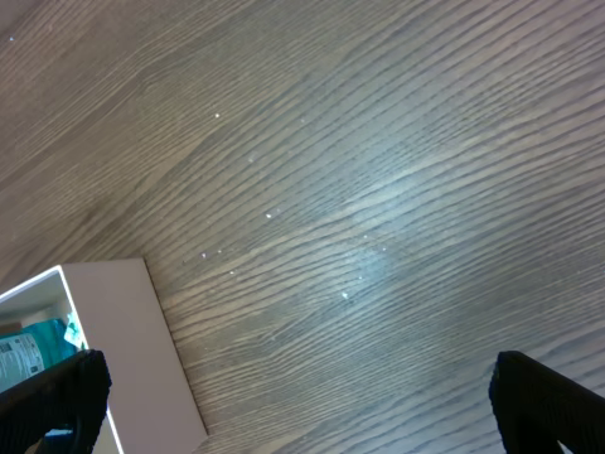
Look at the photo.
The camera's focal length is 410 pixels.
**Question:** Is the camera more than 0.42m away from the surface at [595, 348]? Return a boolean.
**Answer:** false

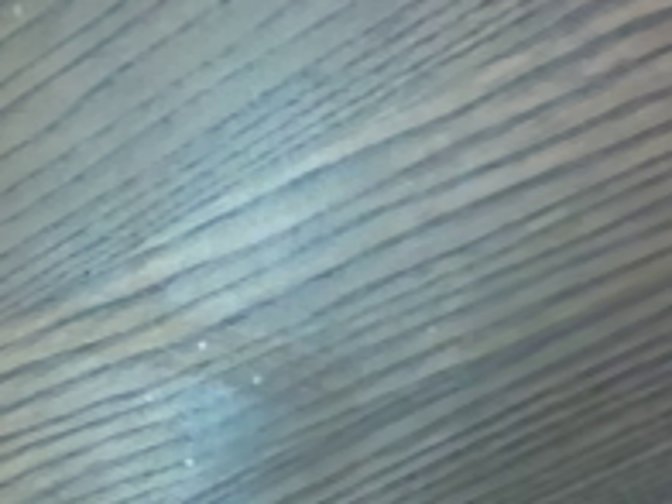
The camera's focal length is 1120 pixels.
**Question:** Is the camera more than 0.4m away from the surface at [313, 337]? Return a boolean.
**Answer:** false

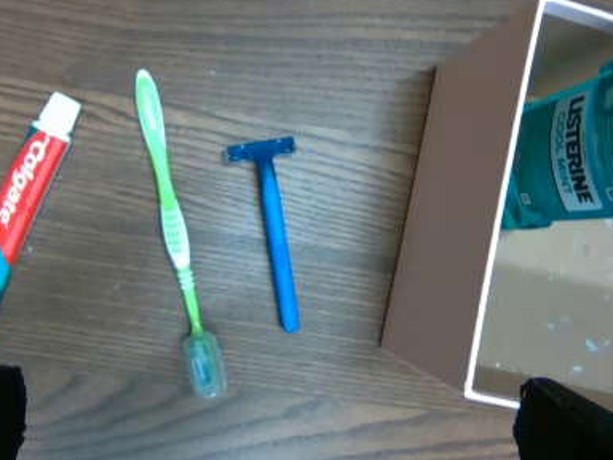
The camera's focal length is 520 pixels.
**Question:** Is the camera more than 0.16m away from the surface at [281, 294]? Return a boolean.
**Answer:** true

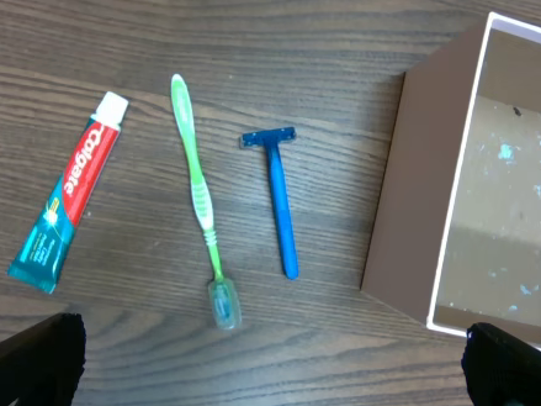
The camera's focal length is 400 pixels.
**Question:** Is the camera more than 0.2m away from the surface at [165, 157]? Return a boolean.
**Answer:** true

